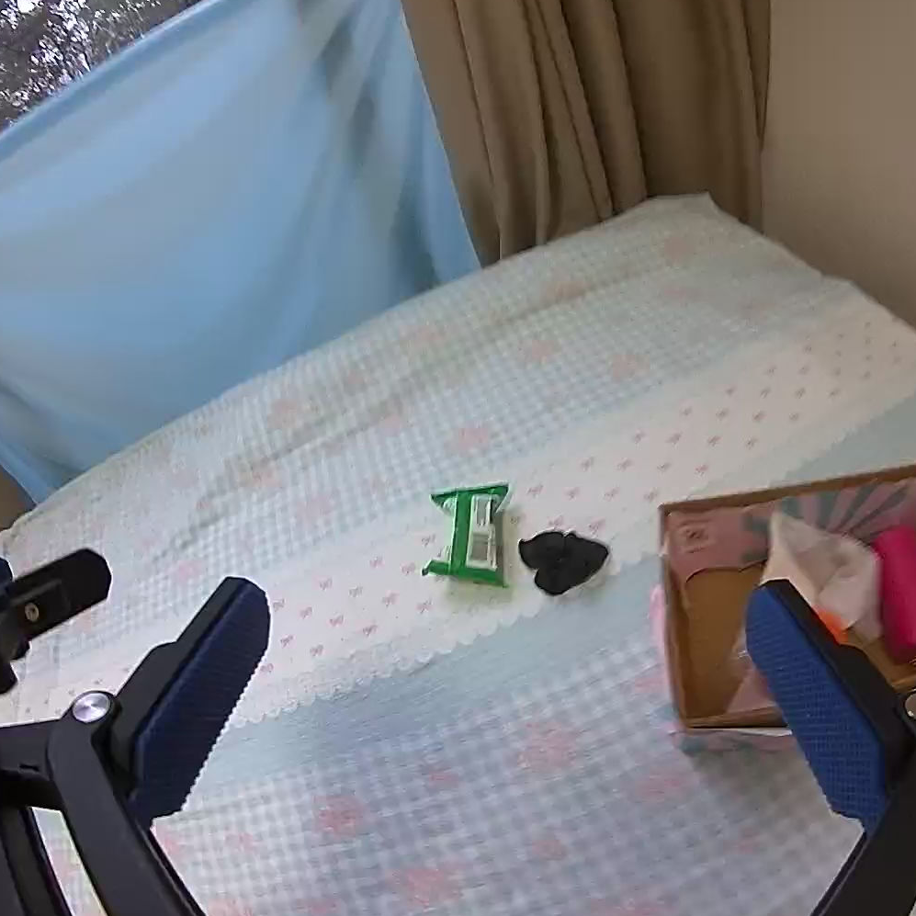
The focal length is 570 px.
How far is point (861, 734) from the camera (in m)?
0.061
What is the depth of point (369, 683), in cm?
46.0
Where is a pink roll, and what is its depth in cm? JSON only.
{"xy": [908, 593], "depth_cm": 32.3}
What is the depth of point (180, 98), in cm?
70.0
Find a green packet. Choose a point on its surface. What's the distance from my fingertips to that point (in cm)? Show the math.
Where the fingertips would meet: pixel (507, 575), depth ≈ 12.9 cm
Green packet: pixel (471, 537), depth ≈ 50.2 cm
Forward = object depth - fingertip depth = 50.2 - 12.9 = 37.3 cm
Right of the fingertips ≈ -2.9 cm
Down from the fingertips ≈ 6.9 cm
Distance = sqrt(forward^2 + right^2 + down^2) = sqrt(37.3^2 + (-2.9)^2 + 6.9^2) = 38.0 cm
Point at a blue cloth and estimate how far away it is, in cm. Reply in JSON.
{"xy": [153, 238], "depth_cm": 81.9}
